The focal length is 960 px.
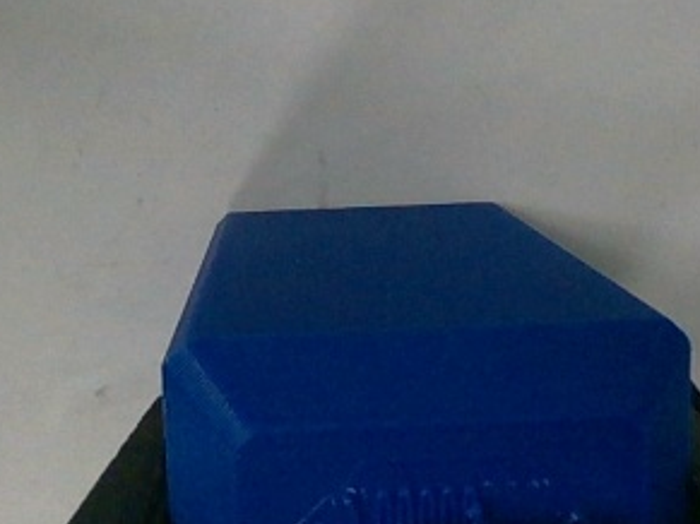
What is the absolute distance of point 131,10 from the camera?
0.14 meters

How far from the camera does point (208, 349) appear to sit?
0.08 meters

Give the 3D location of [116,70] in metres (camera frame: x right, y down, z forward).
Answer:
(-0.035, -0.028, 0.139)

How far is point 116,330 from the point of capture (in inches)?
5.80

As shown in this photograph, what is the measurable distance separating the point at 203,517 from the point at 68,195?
0.08 metres

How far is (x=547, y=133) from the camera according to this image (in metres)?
0.15

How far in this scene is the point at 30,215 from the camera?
0.14m

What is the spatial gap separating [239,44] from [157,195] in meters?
0.03

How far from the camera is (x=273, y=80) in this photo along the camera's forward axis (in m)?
0.14

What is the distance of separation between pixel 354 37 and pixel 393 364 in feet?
0.25

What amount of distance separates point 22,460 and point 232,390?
8.9 centimetres

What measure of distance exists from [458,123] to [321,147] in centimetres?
2.1

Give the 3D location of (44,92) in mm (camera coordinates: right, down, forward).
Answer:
(-45, -25, 138)

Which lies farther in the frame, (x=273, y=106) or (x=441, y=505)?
(x=273, y=106)

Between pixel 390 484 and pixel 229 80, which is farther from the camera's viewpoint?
pixel 229 80

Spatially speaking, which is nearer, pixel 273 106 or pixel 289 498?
pixel 289 498

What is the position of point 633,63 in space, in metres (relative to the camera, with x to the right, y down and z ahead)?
(0.043, -0.030, 0.147)

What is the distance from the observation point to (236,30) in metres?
0.14

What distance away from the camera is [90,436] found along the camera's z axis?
0.15 m

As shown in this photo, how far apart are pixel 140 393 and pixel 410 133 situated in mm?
58

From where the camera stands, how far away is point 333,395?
0.245 feet
